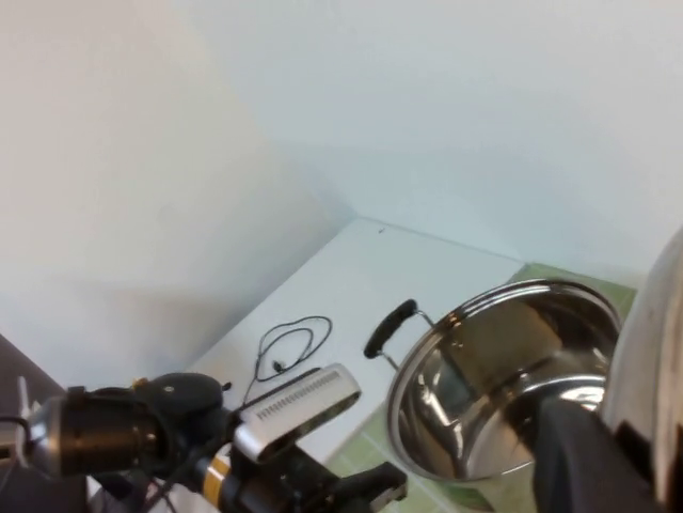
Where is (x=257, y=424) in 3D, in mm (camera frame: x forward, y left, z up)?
(361, 46, -86)

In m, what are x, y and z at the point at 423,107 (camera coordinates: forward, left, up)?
(0.826, -0.106, 0.208)

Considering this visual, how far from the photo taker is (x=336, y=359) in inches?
40.34

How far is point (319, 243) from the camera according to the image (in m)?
1.588

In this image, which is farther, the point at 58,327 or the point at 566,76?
the point at 58,327

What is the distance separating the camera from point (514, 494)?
503 millimetres

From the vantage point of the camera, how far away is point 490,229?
926 mm

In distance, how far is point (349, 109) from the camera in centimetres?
101.1

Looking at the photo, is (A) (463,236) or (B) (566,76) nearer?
(B) (566,76)

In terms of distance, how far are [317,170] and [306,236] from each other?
24.9 centimetres

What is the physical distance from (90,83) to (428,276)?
31.02 inches

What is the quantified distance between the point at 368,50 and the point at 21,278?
91.5cm

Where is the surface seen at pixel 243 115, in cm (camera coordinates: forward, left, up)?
(143.6, 21.2, 34.2)

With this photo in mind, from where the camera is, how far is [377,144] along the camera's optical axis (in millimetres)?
1025

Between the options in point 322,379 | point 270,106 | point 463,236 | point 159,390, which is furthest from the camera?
point 270,106

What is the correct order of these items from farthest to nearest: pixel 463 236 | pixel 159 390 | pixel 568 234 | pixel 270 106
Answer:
pixel 270 106
pixel 463 236
pixel 568 234
pixel 159 390

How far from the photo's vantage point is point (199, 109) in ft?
4.579

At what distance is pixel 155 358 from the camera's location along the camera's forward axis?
1509 mm

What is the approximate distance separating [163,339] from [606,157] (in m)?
1.138

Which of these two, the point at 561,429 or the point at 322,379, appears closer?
the point at 561,429

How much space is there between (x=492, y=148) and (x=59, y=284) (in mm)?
1005

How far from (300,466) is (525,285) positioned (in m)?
0.338

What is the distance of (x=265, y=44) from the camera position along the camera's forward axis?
3.576 feet
